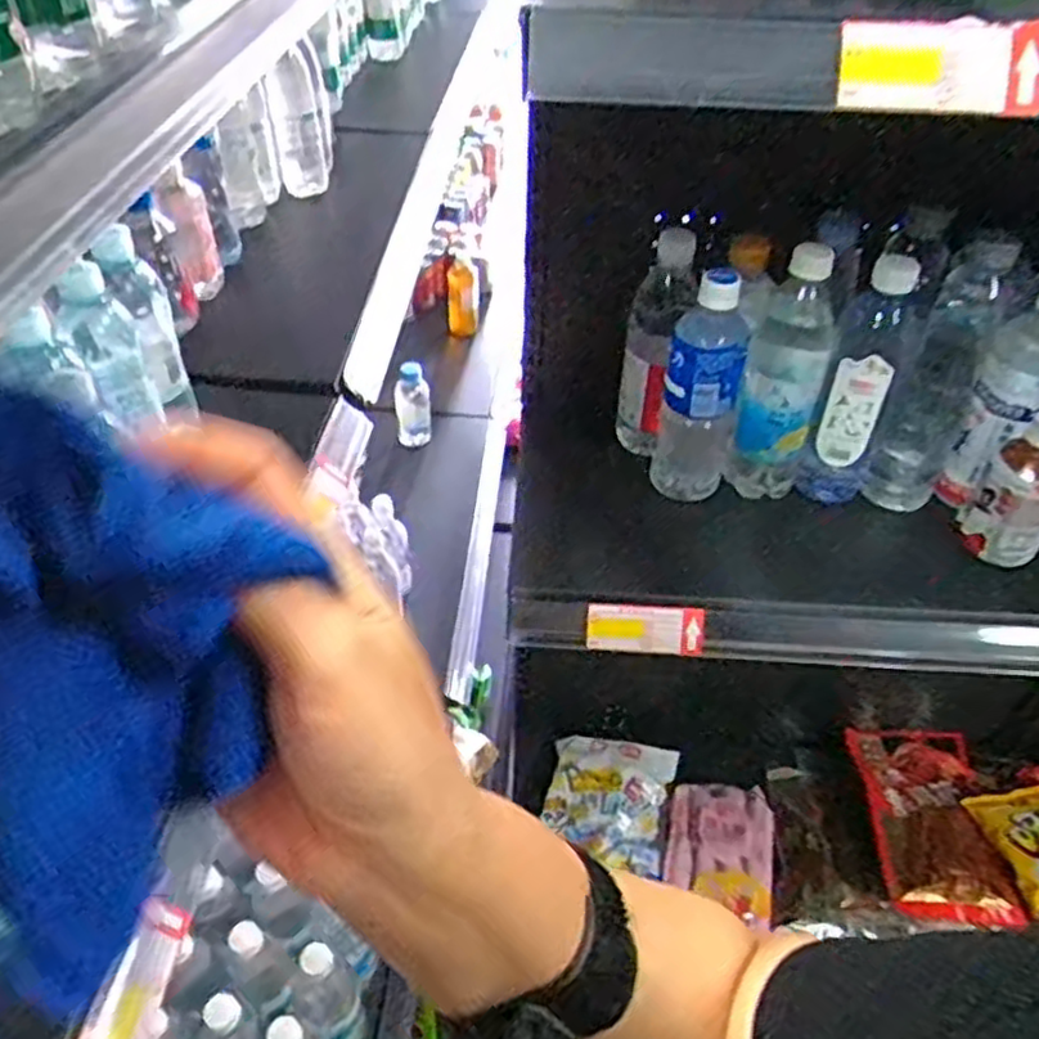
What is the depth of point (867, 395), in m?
0.693
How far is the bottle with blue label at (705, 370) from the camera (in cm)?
76.5
